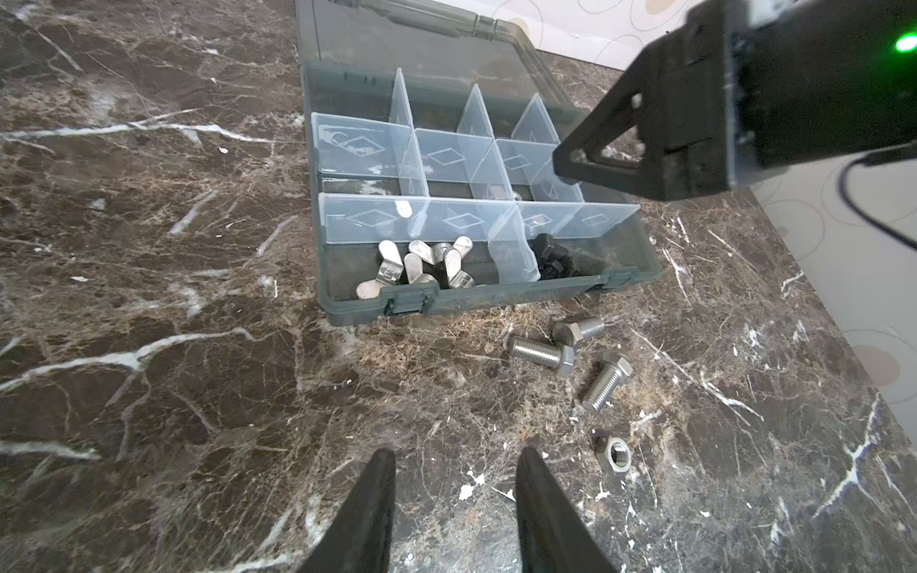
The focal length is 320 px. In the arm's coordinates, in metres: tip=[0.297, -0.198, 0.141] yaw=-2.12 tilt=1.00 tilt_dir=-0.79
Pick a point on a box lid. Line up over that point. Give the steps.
Box lid: at (411, 44)
Going straight down, the gripper lands at: (384, 467)
Offset right in the image ≈ -0.010 m, ignoring height (the point only appears right of the landing spot because of the viewpoint)
Offset up in the image ≈ 0.418 m
Image right, in the arm's axes = (cos(yaw), sin(yaw)) = (cos(-2.12), sin(-2.12)) = (-0.522, -0.853)
Image up, in the arm's axes = (-sin(yaw), cos(yaw)) = (0.853, -0.522)
Move = offset right × image right + offset up × image up = -0.010 × (-0.522, -0.853) + 0.418 × (0.853, -0.522) = (0.362, -0.210) m
Goal = tip + move = (0.297, -0.198) + (0.362, -0.210) = (0.659, -0.408) m
Distance to move = √(0.362² + (-0.210)²) = 0.419 m
Lined up before the move (within 0.02 m)? 0.419 ≥ 0.02, so no
